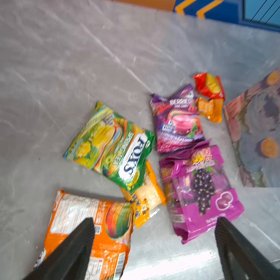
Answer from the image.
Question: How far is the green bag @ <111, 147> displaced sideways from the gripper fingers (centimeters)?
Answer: 8.4cm left.

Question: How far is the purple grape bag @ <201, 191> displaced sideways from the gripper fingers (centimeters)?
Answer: 9.1cm right.

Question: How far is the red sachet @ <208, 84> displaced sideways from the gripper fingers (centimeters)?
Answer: 15.1cm right.

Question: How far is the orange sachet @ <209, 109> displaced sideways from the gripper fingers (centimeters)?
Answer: 15.1cm right.

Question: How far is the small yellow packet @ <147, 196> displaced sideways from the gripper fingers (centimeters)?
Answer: 1.3cm left.

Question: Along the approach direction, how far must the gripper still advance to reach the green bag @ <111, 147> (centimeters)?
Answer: About 21.1cm.

